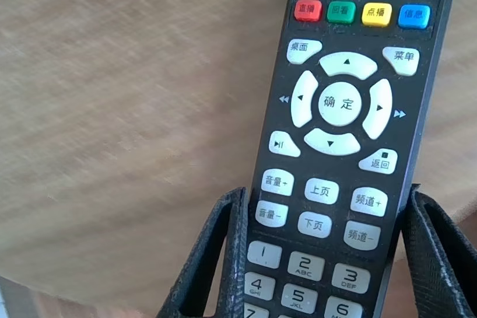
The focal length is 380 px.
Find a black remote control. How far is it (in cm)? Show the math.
Location: (358, 48)
Opposite edges: (253, 181), (402, 215)
Apparent size = √((402 - 253)² + (215 - 181)²) = 153 px
True size ≈ 5.0 cm
Distance = focal length · true size / apparent size = 380 · 5.0 / 153 = 12.4 cm
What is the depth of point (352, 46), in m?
0.115
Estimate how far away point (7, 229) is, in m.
0.161
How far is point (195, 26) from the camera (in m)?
0.139
